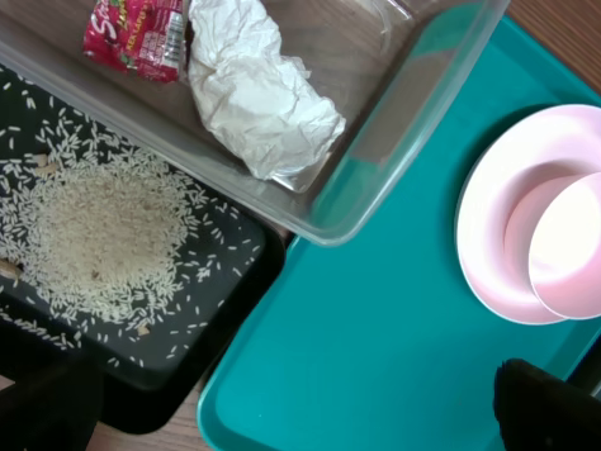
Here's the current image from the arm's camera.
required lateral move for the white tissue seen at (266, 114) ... left
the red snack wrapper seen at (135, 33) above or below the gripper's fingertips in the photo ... above
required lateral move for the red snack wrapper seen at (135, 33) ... left
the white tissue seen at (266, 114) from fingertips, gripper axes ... left 2.1 cm / up 2.4 cm / forward 18.9 cm
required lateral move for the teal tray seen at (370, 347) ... right
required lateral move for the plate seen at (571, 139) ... right
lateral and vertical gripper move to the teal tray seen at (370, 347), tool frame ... right 6.1 cm / down 18.0 cm
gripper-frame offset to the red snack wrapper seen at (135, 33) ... left 10.5 cm / up 7.0 cm / forward 21.5 cm
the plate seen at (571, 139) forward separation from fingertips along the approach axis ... 26.7 cm
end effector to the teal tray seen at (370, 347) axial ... 20.8 cm
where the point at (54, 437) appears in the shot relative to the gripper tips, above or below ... below
